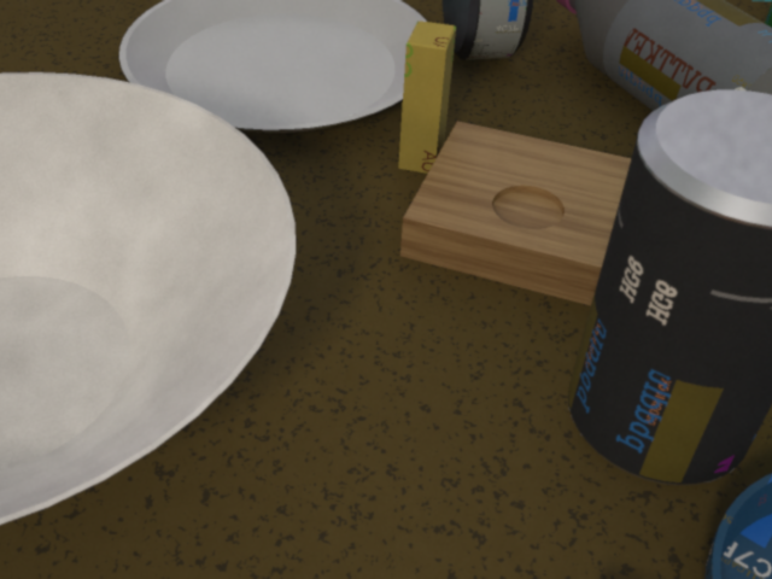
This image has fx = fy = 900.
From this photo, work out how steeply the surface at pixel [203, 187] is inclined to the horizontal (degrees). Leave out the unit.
43
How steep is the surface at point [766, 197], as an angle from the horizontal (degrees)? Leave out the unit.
1
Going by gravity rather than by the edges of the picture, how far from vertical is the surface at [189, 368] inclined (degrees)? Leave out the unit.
47
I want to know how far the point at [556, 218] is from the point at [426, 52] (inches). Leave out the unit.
4
